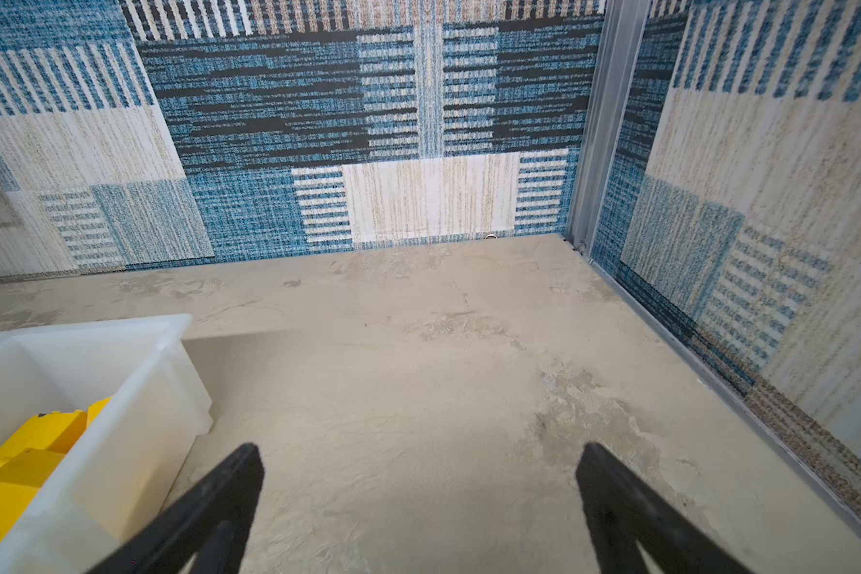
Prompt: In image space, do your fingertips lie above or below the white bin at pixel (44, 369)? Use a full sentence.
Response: The fingertips appear below the white bin at pixel (44, 369) in the 2D image.

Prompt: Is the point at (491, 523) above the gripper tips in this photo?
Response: No.

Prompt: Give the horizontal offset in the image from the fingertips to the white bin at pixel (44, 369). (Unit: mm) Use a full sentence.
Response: The left-right offset of the white bin with respect to the end effector is 250 millimetres to the left.

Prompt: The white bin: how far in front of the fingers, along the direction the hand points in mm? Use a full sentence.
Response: Looking down the gripper's axis, the fingertips are behind the white bin by 110 millimetres.

